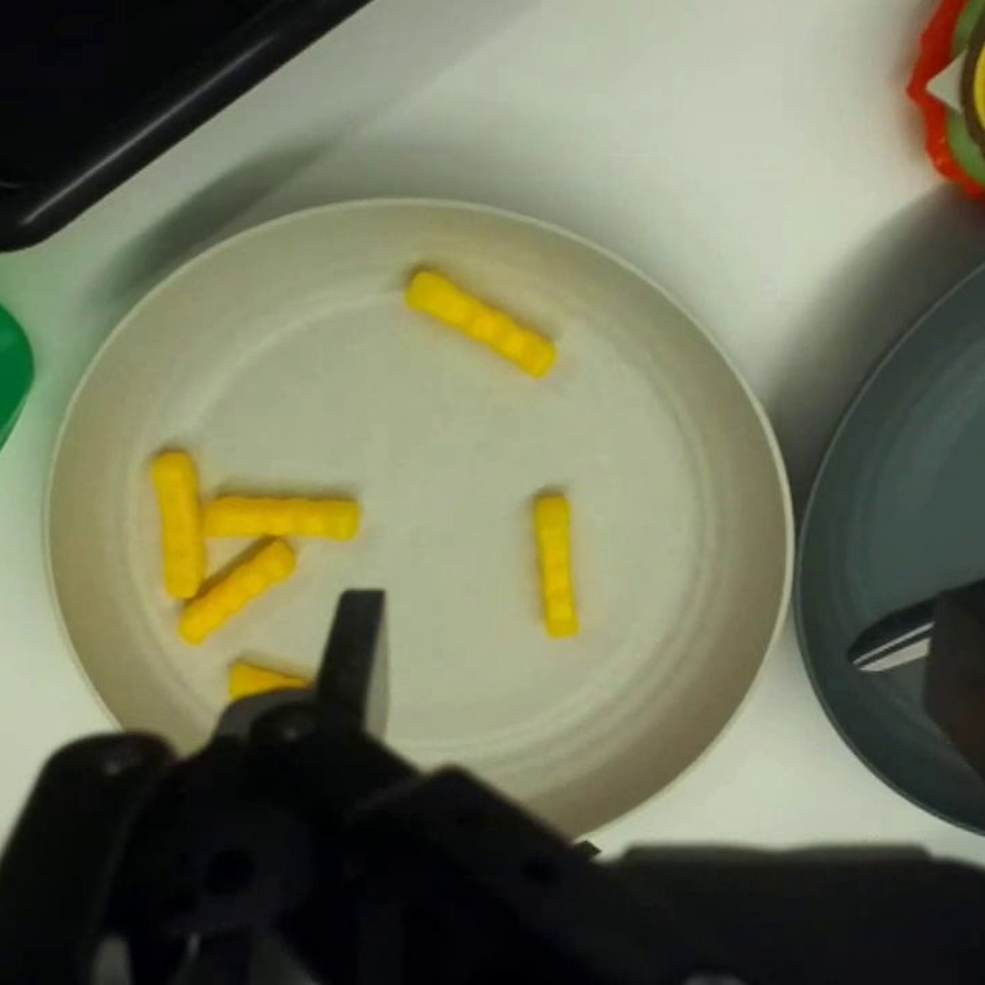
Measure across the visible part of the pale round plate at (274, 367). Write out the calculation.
Real span ≈ 24.2 cm
Edges: (66, 422), (790, 576)
Span in pixels = sqrt((790 - 66)^2 + (576 - 422)^2) = 740 px
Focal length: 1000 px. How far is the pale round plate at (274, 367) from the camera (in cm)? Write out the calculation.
Distance = focal length * real span / span in pixels = 1000 * 24.2 / 740 = 32.7 cm
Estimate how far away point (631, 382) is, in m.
0.340
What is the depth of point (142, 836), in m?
0.100
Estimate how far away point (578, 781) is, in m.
0.389
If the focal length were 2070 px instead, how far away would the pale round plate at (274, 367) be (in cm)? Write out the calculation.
Distance = focal length * real span / span in pixels = 2070 * 24.2 / 740 = 67.7 cm
